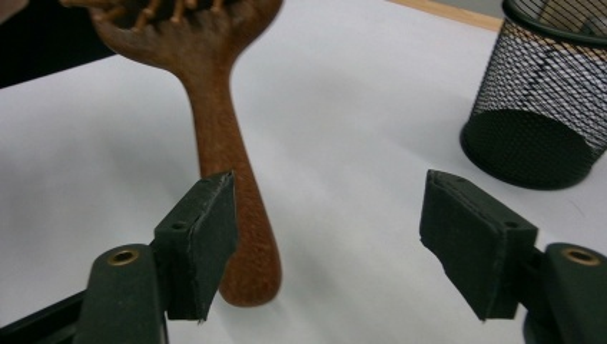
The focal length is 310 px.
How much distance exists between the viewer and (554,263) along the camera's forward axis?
0.187ft

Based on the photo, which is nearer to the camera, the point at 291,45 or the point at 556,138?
the point at 556,138

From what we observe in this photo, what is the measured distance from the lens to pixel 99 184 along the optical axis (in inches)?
9.04

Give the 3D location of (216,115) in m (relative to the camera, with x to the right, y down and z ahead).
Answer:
(-0.036, -0.024, 0.131)

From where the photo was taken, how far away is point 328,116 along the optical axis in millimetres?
271

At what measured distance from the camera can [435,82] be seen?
299 millimetres

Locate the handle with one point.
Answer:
(229, 165)

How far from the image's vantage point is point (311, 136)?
253 mm

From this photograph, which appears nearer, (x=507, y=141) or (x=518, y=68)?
(x=518, y=68)

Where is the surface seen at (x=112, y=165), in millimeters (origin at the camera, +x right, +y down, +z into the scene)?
(-150, -5, 243)

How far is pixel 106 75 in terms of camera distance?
35.2 centimetres

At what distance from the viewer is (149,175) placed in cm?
23.3

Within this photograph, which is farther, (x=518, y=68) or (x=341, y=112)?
(x=341, y=112)

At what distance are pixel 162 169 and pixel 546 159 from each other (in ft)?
0.849

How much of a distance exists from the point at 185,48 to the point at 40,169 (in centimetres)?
20.5

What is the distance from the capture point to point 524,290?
0.208 feet

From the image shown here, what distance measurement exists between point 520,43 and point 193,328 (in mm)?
222

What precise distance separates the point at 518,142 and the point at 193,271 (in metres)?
0.201
